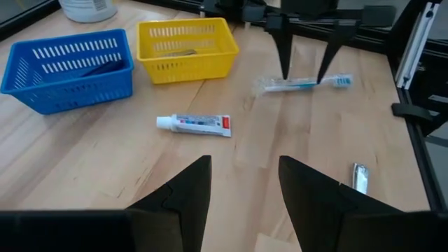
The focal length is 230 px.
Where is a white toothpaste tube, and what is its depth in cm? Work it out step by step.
Position in the image: (194, 124)
Endpoints: (157, 124), (230, 126)
Apparent size = sqrt((230 - 157)**2 + (126 - 124)**2) = 73 px
True size ~ 10.0 cm
Distance from the camera = focal length * true size / apparent size = 230 * 10.0 / 73 = 31.5 cm
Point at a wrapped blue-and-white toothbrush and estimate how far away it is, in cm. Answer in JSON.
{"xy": [304, 84], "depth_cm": 38.5}
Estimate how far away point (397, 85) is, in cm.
41.5
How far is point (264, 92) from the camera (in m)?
0.379
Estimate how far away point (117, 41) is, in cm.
37.0
